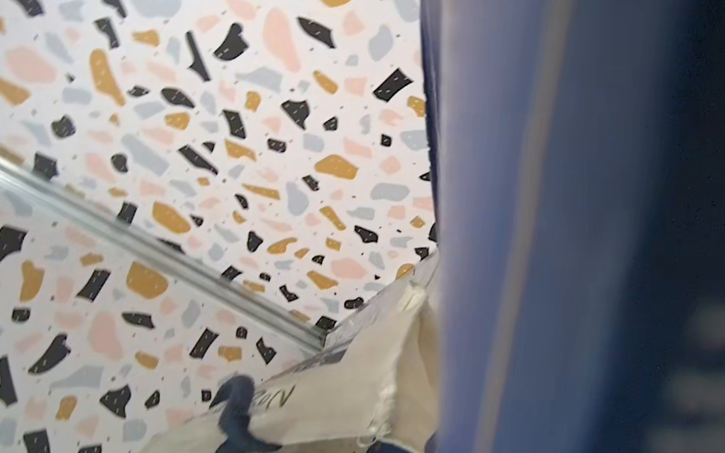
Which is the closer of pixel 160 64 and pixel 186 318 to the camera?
pixel 160 64

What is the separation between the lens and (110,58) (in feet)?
2.364

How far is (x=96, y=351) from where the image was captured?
0.864 meters

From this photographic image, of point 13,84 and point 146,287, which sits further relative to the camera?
point 146,287

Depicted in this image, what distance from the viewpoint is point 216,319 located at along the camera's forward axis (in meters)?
0.966

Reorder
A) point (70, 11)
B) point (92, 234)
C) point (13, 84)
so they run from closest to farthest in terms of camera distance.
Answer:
point (70, 11)
point (13, 84)
point (92, 234)

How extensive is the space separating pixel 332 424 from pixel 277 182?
529 mm

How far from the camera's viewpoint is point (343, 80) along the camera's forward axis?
640 millimetres

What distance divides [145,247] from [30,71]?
0.964 feet

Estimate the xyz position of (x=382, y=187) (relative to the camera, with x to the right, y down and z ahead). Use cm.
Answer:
(3.4, -5.5, 74.1)

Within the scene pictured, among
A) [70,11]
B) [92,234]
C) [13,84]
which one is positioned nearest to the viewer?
[70,11]

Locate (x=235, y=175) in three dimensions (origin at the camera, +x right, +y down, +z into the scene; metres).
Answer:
(-0.179, -0.074, 0.804)

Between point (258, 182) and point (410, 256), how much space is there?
0.254 meters

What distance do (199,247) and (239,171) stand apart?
205mm

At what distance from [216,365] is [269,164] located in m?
0.357

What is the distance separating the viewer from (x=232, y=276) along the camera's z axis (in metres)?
0.977

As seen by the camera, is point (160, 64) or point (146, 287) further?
point (146, 287)

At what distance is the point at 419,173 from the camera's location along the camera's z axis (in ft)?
2.312

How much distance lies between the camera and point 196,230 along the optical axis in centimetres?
91.4

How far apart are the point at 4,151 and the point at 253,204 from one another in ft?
1.231

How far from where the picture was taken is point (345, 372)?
359 millimetres

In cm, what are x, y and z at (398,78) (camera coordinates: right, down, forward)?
(4.7, -17.1, 61.5)

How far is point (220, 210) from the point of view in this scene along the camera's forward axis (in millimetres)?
865
